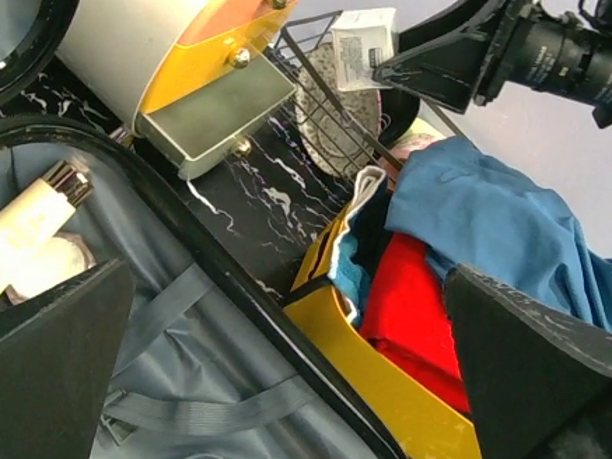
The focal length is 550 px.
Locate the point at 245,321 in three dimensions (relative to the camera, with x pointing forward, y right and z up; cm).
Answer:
(41.4, -4.6, -6.9)

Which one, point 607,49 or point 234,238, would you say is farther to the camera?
point 234,238

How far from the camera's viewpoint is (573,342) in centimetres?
9.2

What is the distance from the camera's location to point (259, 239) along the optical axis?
606 millimetres

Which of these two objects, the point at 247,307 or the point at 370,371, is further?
the point at 370,371

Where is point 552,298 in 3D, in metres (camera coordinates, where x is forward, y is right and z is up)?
(0.458, 0.204, -0.057)

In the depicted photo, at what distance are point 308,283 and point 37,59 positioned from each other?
10.64 inches

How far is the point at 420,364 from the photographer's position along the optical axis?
0.46 metres

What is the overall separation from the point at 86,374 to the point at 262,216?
1.674ft

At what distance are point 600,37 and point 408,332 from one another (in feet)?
0.91

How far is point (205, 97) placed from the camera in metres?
0.54

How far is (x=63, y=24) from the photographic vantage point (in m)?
0.36

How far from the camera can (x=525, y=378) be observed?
0.337 feet

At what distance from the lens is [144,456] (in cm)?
40.2

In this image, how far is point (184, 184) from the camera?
581mm

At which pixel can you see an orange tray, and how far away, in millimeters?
[401, 389], 472 millimeters

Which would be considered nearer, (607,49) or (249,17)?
(607,49)

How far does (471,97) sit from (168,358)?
31.6 centimetres
